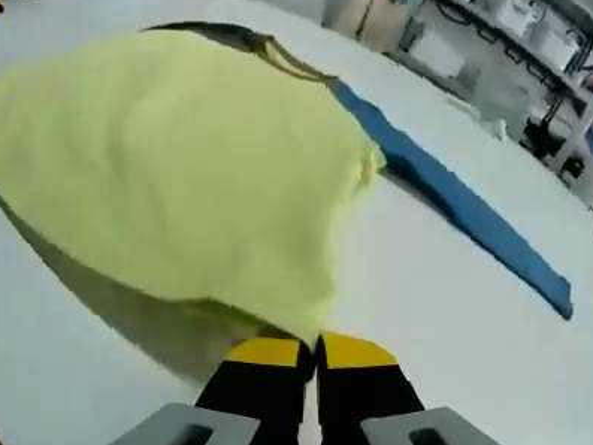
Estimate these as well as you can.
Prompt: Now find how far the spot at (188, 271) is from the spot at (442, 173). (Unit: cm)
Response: approx 32.5 cm

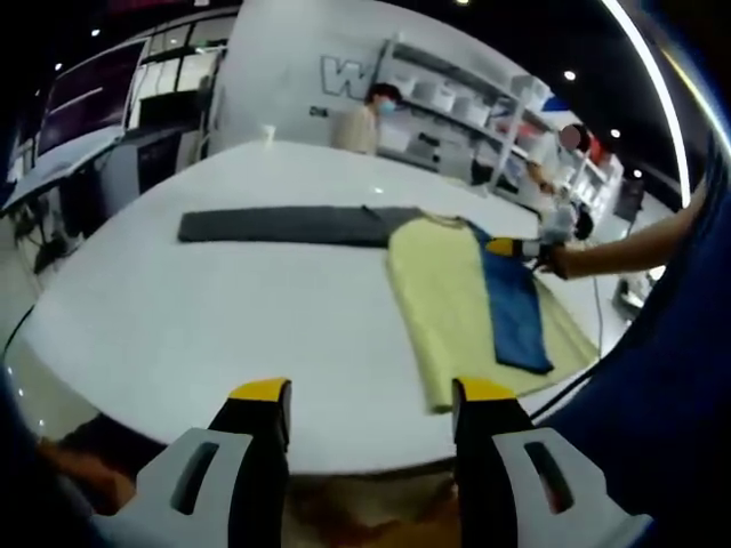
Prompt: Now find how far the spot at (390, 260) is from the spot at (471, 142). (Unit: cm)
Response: approx 315.5 cm

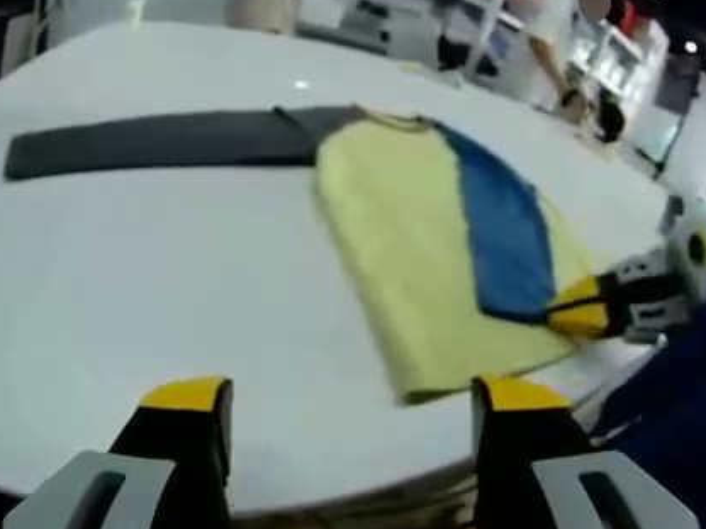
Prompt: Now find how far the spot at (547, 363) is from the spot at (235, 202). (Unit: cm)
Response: approx 26.7 cm

